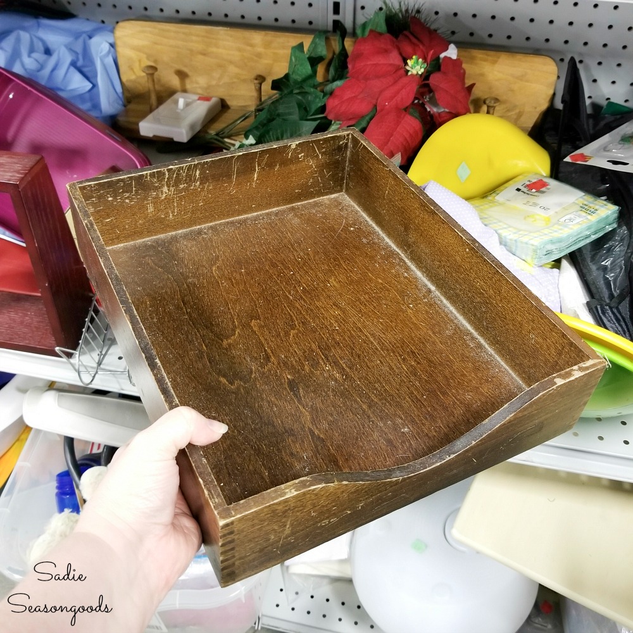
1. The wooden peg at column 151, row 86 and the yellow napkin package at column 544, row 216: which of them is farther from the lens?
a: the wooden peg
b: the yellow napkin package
a
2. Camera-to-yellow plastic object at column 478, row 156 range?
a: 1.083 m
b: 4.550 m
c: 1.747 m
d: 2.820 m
a
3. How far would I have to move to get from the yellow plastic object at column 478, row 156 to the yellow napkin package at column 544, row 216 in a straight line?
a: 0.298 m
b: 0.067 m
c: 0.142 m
c
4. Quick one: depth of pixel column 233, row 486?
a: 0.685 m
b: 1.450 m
a
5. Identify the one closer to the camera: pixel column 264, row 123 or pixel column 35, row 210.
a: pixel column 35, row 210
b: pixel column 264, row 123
a
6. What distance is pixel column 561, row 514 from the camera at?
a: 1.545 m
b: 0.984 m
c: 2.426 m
b
